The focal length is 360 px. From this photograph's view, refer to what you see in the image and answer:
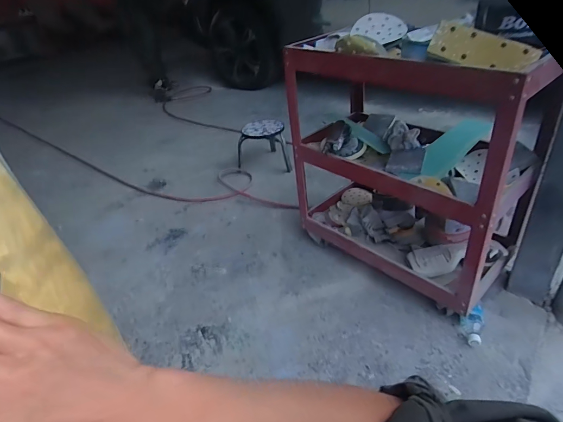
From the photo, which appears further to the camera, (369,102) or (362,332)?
(369,102)

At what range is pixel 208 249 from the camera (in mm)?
1450

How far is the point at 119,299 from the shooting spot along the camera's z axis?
1282 millimetres

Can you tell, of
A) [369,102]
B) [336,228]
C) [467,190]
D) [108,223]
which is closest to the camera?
[467,190]

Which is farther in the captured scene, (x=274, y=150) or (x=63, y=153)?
(x=63, y=153)

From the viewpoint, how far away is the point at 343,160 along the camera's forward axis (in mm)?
1077

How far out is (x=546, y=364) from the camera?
0.964 meters

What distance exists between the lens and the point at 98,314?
325 mm

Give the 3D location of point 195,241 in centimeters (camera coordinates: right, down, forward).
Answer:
(-35.2, 12.4, 149.6)

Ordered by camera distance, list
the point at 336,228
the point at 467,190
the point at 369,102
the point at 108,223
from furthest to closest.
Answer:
1. the point at 369,102
2. the point at 108,223
3. the point at 336,228
4. the point at 467,190

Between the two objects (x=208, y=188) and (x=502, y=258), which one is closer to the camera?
(x=502, y=258)

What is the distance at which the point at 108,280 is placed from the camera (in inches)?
53.19

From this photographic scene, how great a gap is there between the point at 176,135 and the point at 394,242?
72.30 inches

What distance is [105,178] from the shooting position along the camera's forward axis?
6.723 feet

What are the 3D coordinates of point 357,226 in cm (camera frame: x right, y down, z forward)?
(27.0, 5.5, 129.7)

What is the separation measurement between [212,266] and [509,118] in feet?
3.439

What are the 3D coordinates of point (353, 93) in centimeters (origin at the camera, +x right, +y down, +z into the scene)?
(26.0, -42.6, 132.2)

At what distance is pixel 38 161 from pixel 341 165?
1.940m

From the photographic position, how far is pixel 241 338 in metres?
1.112

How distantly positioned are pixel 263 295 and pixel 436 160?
2.260 feet

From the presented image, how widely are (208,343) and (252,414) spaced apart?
0.925 meters

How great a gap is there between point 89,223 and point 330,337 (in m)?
1.242

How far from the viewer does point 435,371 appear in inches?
37.98
